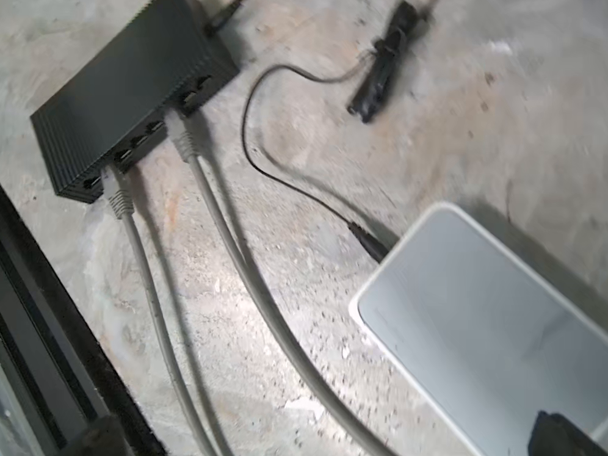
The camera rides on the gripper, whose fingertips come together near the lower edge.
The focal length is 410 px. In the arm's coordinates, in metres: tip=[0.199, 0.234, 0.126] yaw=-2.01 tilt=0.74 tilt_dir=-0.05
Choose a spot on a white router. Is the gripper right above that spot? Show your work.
White router: pixel (497, 343)
Spot straight below the gripper: (397, 363)
Error right in the picture: about 0.045 m
Error up in the picture: about 0.010 m
Picture right, in the arm's axes = (cos(yaw), sin(yaw)) = (cos(-2.01), sin(-2.01)) = (-0.425, -0.905)
Picture up, in the arm's axes = (-sin(yaw), cos(yaw)) = (0.905, -0.425)
Move = error right * picture right + error up * picture up = 0.045 * (-0.425, -0.905) + 0.010 * (0.905, -0.425) = (-0.010, -0.045) m
New position = tip + move = (0.199, 0.234) + (-0.010, -0.045) = (0.189, 0.189) m
Distance to move = sqrt((-0.010)^2 + (-0.045)^2) = 0.046 m
Lined up (within 0.02 m)? 0.046 >= 0.02, so no
